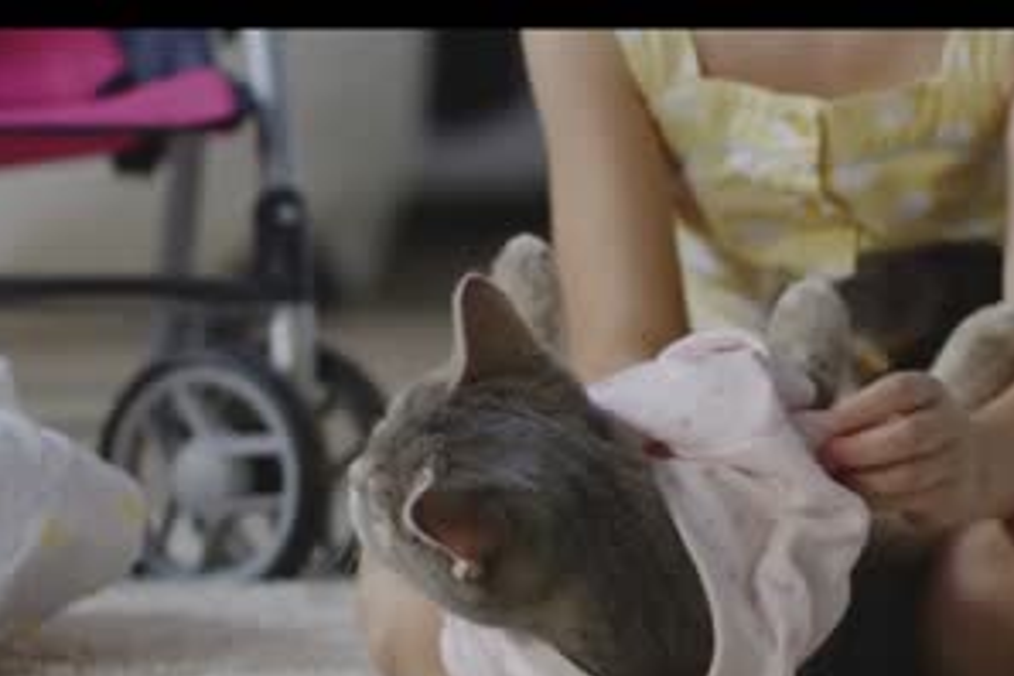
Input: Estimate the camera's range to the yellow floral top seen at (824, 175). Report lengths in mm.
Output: 2779
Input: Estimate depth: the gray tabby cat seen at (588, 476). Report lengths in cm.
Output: 232.0
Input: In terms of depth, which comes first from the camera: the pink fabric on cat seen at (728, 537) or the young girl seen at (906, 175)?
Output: pink fabric on cat
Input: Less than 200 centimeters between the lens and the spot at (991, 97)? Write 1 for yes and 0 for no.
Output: 0
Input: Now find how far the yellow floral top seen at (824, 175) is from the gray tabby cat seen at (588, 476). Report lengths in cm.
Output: 51.6
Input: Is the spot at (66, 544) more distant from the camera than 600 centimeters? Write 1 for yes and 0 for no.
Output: 0
